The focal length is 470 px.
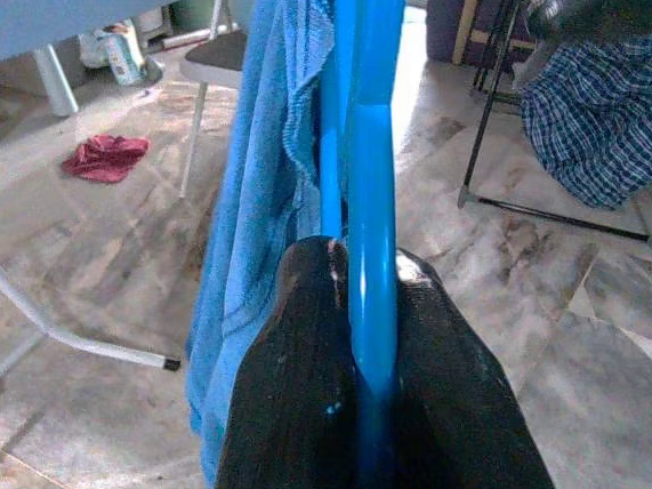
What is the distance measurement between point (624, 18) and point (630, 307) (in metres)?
1.169

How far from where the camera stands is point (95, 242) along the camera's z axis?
1.055 m

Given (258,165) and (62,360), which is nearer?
(258,165)

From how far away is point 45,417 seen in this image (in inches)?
30.59

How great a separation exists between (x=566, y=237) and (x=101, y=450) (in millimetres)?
1225

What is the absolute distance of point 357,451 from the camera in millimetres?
61

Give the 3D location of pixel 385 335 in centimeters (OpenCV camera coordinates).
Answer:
(0.8, 1.2, 6.2)

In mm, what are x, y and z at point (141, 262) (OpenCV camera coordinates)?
(-416, 40, 1027)

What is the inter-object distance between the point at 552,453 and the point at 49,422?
881mm

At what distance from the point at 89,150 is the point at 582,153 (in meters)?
1.208

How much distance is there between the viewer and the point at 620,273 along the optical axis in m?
1.193

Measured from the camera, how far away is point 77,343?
0.793 meters

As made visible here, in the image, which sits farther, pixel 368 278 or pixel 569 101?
pixel 569 101

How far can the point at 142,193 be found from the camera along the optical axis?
1.185 meters

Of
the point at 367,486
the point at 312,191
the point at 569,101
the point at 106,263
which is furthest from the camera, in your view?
the point at 106,263

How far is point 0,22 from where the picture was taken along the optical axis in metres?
0.302

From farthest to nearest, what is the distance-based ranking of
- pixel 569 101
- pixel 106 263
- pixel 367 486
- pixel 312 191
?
1. pixel 106 263
2. pixel 569 101
3. pixel 312 191
4. pixel 367 486

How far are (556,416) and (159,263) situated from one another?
882 mm

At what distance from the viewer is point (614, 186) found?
2.457 ft

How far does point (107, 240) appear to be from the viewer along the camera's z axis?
1.063m

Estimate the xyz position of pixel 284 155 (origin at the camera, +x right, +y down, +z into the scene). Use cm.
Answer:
(-1.4, -2.9, 15.1)

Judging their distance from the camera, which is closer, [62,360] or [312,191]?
[312,191]

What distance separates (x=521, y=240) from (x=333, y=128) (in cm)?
124.7
